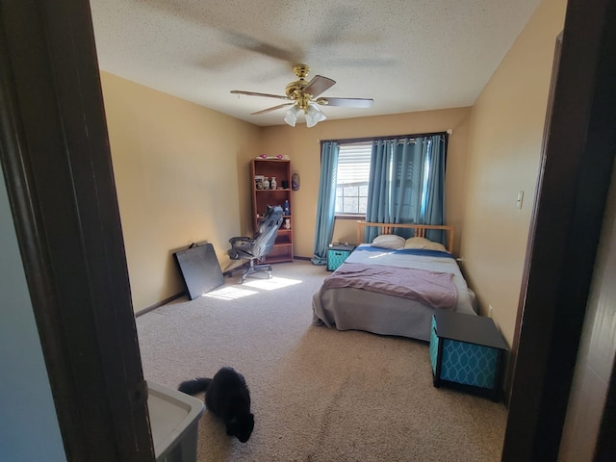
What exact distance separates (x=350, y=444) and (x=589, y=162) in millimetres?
1668

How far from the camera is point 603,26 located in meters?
0.35

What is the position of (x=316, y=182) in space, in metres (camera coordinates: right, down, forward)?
(0.15, -0.86, 4.62)

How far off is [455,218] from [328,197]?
1.96m

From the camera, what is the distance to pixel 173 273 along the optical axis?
3.27 meters

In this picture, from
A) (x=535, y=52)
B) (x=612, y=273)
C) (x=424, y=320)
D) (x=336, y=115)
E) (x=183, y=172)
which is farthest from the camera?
(x=336, y=115)

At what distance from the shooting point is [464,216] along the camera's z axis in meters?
3.66

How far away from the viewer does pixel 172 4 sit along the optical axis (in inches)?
61.1

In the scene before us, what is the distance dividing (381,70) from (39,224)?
279cm

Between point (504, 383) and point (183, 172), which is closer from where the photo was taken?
point (504, 383)

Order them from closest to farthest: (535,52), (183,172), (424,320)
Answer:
(535,52)
(424,320)
(183,172)

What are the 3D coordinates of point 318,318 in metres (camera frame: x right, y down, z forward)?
(0.10, 0.89, 2.64)

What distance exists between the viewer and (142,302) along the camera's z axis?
2895 mm

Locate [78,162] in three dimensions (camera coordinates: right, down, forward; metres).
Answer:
(-0.36, -0.11, 0.40)

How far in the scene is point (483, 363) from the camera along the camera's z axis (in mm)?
1692

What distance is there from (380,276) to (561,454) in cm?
221

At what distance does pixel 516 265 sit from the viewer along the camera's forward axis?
1.69m

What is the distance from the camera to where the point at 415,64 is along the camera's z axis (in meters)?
2.32

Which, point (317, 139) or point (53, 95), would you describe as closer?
point (53, 95)

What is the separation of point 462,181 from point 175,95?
397cm

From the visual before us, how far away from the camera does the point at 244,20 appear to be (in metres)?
1.71

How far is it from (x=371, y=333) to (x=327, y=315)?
0.45 meters

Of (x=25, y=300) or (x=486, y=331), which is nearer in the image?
(x=25, y=300)
